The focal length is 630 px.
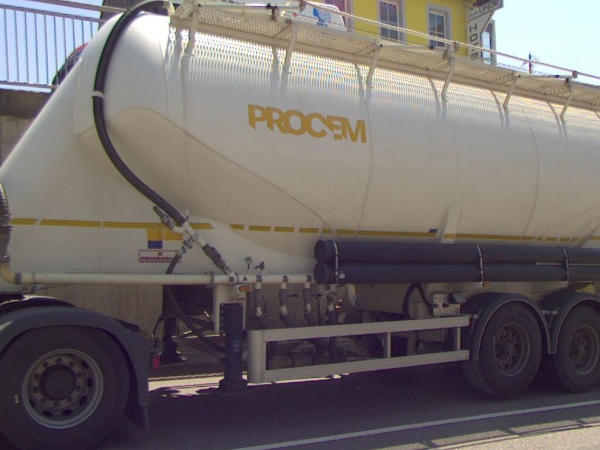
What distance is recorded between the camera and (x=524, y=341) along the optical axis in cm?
740

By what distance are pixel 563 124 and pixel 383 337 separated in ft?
12.0

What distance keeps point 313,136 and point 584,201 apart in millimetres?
4036

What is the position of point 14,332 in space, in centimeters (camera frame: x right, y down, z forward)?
(-210, 76, 459)

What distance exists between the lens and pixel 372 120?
623 cm

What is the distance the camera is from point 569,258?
7.79m

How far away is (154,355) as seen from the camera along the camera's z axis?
17.3 ft

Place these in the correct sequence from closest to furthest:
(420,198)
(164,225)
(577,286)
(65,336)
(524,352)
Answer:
1. (65,336)
2. (164,225)
3. (420,198)
4. (524,352)
5. (577,286)

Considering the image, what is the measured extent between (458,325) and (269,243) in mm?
2819

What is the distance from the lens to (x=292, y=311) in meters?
6.71

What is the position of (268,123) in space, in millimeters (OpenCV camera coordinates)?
(-289, -870, 5666)

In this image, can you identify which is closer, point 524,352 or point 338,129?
point 338,129

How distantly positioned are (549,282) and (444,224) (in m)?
2.25

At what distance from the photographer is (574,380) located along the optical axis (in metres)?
8.23

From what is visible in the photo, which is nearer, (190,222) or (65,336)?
(65,336)

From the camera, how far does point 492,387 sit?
7.72 m

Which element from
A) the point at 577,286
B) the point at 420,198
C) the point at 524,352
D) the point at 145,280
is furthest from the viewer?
the point at 577,286

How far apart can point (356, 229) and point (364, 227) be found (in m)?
0.11

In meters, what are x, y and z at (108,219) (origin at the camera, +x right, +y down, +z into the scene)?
(-1.74, -0.04, 5.73)

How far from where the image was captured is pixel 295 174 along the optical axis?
5.84m

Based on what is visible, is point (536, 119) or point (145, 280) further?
point (536, 119)

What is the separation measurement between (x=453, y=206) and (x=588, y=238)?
8.49 ft

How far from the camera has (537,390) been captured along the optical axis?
7428mm
